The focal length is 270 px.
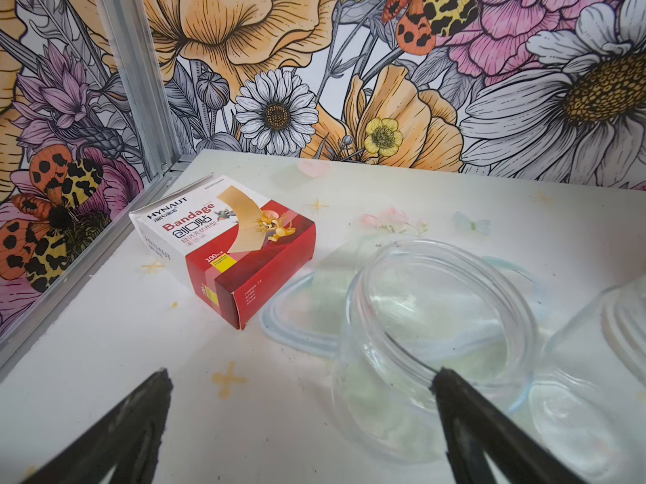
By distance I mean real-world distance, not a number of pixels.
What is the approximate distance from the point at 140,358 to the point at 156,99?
329mm

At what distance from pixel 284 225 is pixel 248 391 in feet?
0.410

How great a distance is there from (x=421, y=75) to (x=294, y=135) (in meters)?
0.189

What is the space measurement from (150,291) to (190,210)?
7.5cm

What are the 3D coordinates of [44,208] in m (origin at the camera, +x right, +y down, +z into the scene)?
(-0.272, -0.031, 0.248)

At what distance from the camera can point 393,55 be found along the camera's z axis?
347 millimetres

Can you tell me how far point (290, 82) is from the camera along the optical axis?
1.202 feet

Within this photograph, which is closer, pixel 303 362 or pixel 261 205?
pixel 303 362

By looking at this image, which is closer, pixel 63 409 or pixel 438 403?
pixel 438 403

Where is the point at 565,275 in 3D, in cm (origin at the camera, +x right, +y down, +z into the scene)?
(24.2, 3.1, 29.0)

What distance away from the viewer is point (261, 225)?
0.787ft

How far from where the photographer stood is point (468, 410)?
0.083 metres

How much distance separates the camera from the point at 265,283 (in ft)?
0.704

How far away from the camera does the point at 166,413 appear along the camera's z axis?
91 mm

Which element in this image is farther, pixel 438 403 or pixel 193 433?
pixel 193 433

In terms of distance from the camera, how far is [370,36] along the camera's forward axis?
13.13 inches

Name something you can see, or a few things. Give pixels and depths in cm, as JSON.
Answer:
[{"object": "bandage box", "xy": [229, 247], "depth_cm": 21.6}]

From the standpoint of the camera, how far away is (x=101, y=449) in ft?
0.203
